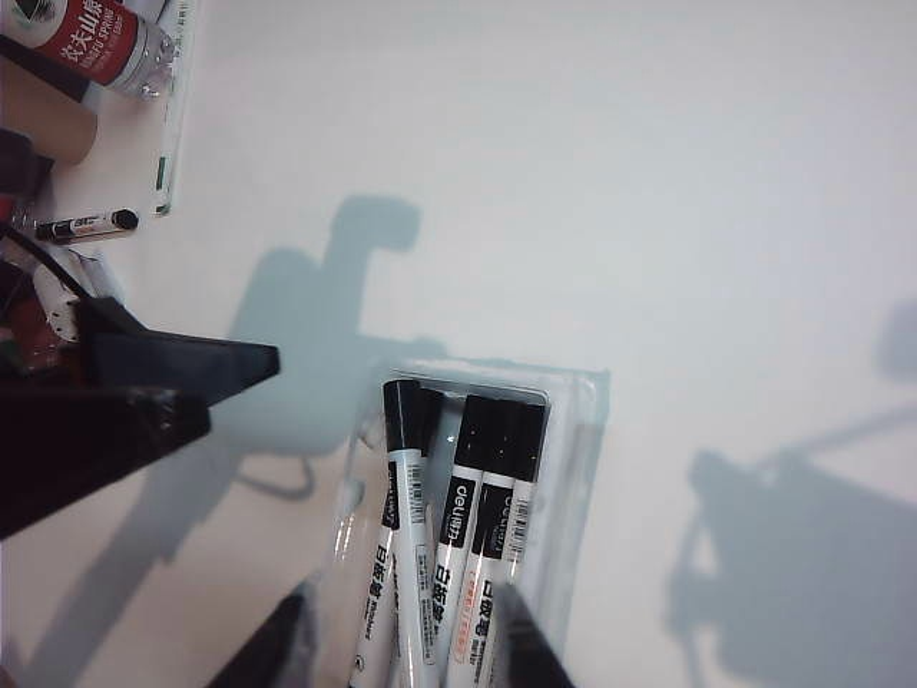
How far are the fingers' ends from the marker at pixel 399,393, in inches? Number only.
7.5
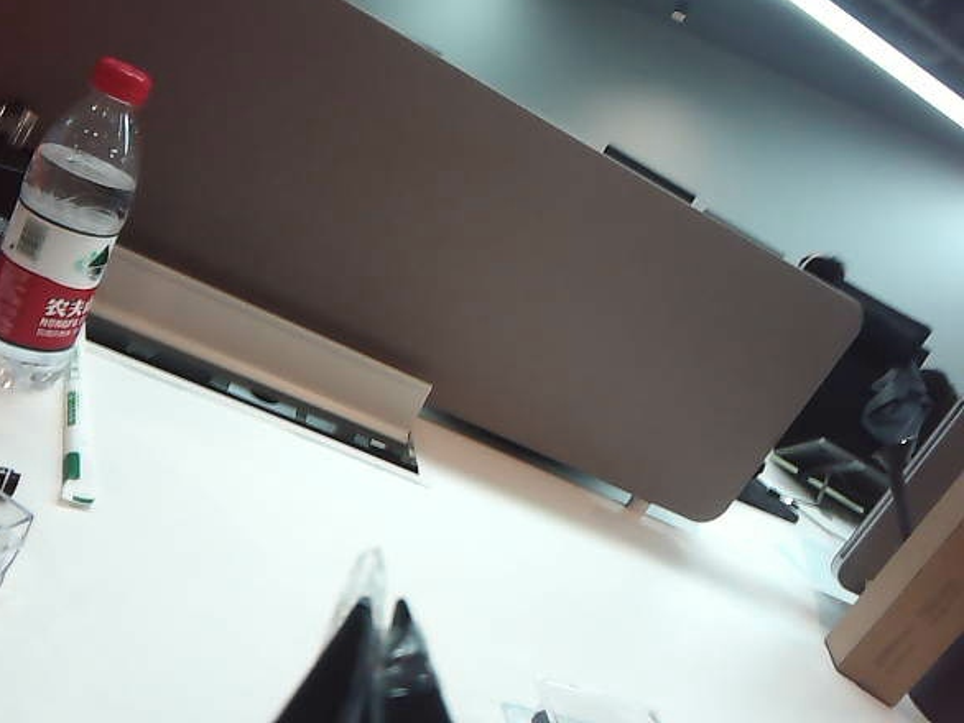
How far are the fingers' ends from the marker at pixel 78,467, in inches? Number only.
16.8
